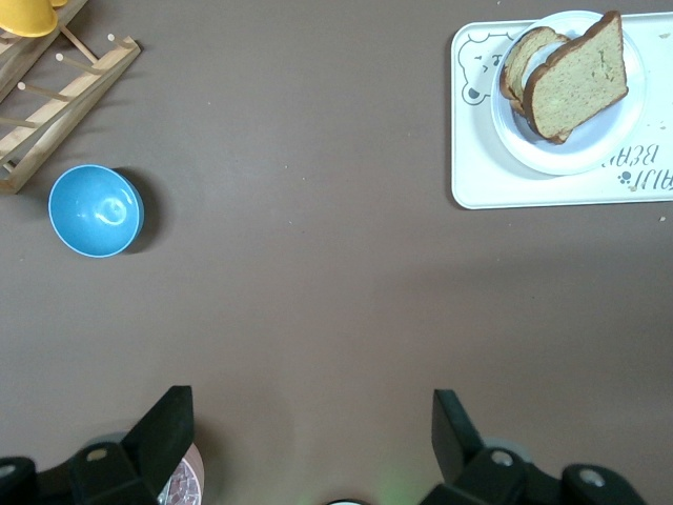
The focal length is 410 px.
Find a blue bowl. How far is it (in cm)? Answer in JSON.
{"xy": [97, 210], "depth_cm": 62.6}
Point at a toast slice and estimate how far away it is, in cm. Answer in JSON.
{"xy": [580, 79], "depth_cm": 52.6}
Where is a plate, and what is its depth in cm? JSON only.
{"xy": [594, 139], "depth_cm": 61.2}
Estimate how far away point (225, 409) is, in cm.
69.5
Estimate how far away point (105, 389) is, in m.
0.69
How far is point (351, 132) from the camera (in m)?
0.62
